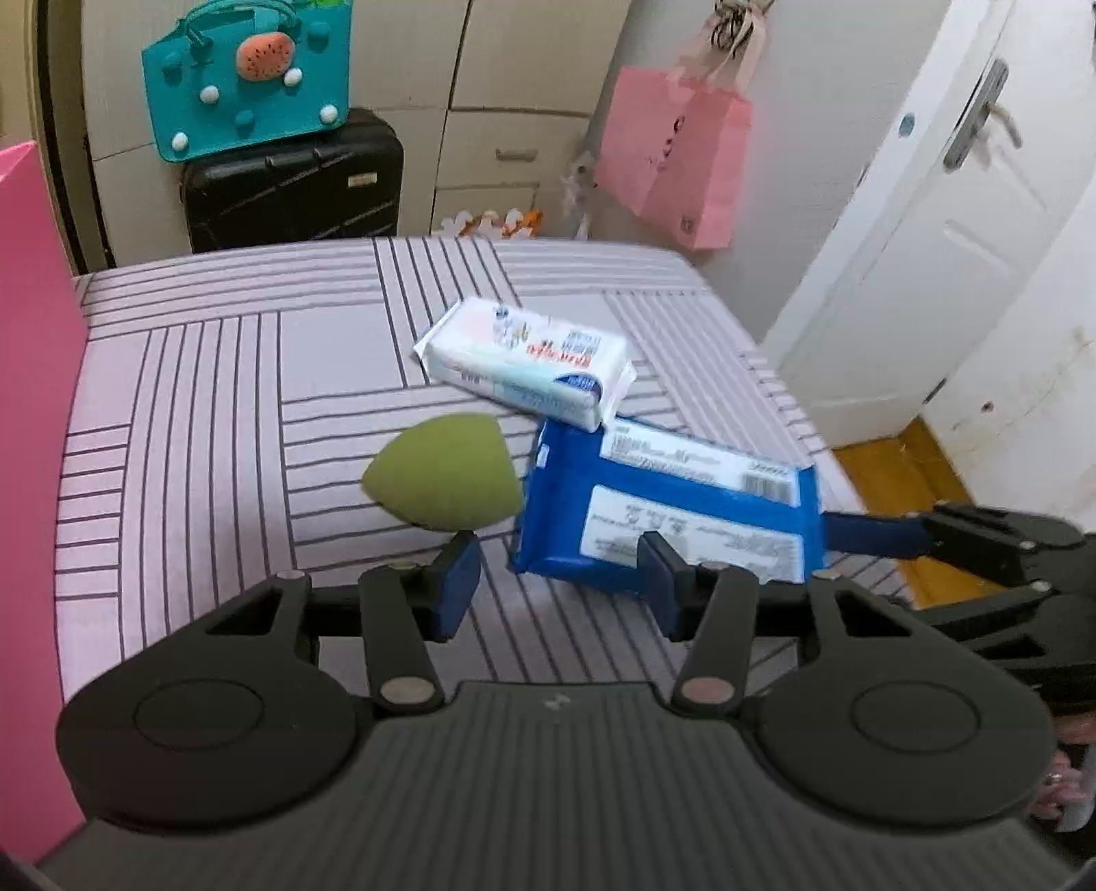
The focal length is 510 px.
Using pixel coordinates with the origin at the top-left corner, does the green sponge at (x=442, y=473) have a smaller x value than the blue pack at (x=658, y=508)?
a) yes
b) no
a
In a horizontally flipped copy of this photo, which side would the green sponge at (x=442, y=473) be on compared with the blue pack at (x=658, y=508), right or left?
a) right
b) left
a
If a gradient fades the image to black at its bottom edge, which of the white pack at (x=528, y=364) or the blue pack at (x=658, y=508) would be dimmed more?
a) the blue pack
b) the white pack
a
